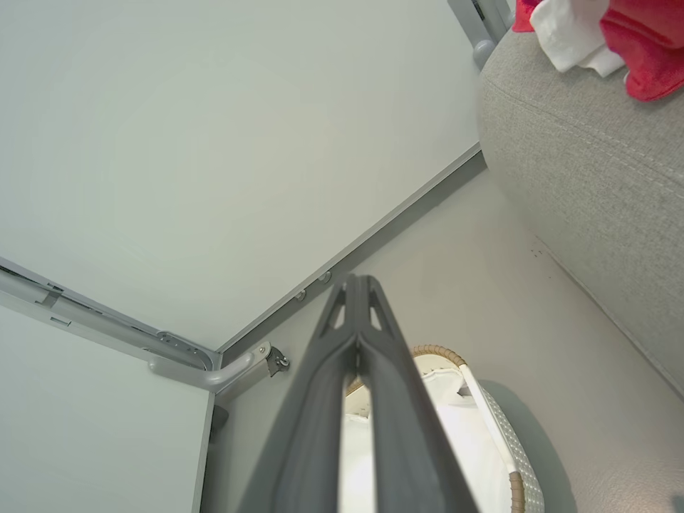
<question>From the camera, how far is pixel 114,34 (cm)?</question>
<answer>54.5</answer>
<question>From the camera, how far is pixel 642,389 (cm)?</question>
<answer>38.6</answer>
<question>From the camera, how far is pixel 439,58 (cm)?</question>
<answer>61.6</answer>
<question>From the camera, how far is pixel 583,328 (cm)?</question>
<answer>47.1</answer>
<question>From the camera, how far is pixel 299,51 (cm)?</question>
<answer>59.0</answer>
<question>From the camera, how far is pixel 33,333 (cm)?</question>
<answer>66.7</answer>
